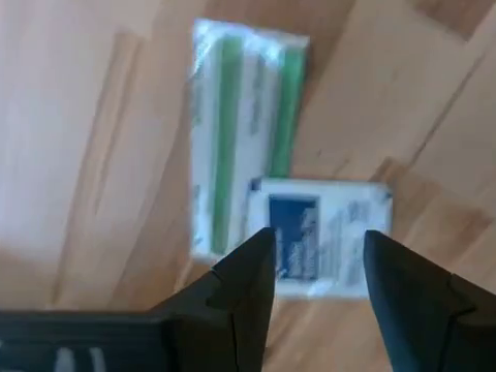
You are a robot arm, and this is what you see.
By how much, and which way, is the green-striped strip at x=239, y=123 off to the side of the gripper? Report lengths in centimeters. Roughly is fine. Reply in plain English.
With respect to the gripper tips, the lateral displacement of the green-striped strip at x=239, y=123 is 3 cm left.

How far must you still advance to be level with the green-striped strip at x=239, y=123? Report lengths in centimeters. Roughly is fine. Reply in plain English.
Along the gripper's pointing direction, the green-striped strip at x=239, y=123 lies ahead of the fingertips by 2 cm.

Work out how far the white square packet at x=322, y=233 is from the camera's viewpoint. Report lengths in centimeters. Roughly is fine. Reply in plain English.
The white square packet at x=322, y=233 lies at roughly 13 cm from the camera.

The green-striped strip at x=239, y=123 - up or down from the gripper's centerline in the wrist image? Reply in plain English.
In the camera picture, the jaws need to travel toward the green-striped strip at x=239, y=123 by going up.

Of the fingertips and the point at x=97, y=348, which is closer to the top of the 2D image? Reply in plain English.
The fingertips are closer to the top edge than the point at x=97, y=348.

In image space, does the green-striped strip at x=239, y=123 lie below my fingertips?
No.

